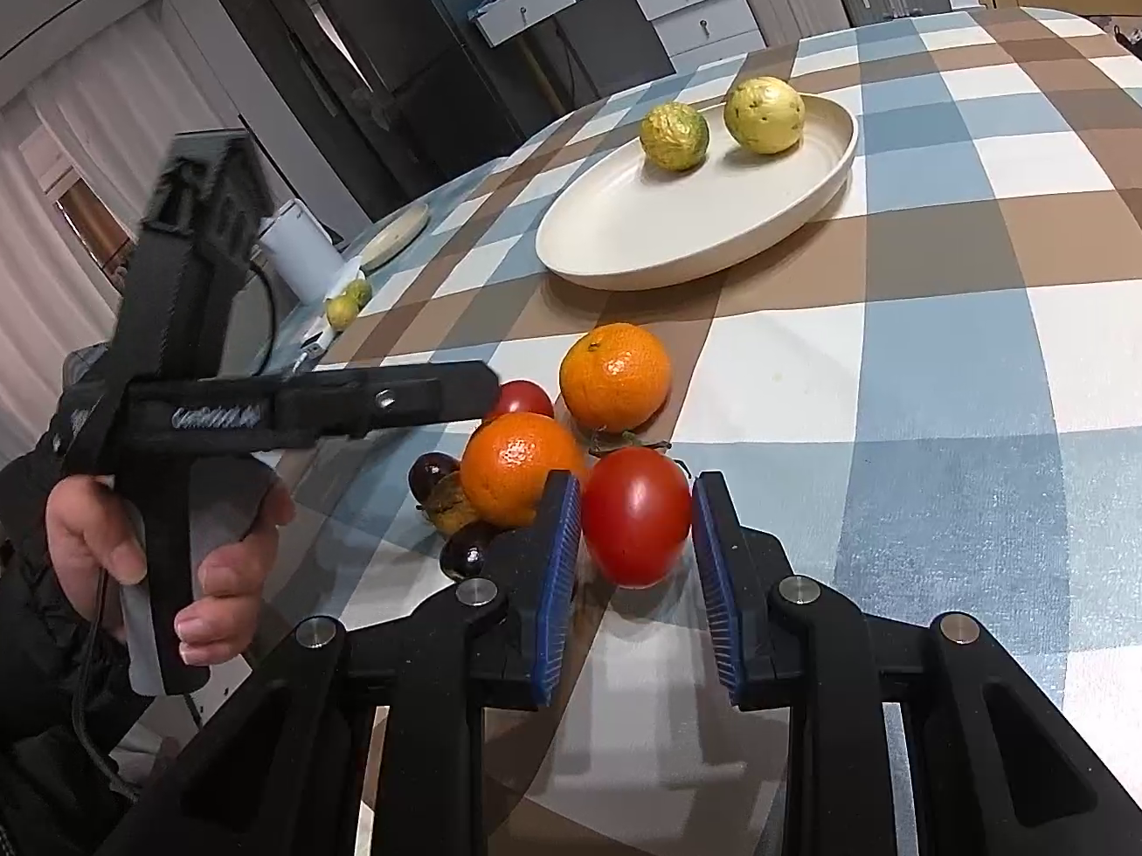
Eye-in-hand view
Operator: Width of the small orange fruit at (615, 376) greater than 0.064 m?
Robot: no
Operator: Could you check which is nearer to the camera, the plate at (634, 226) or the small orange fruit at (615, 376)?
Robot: small orange fruit
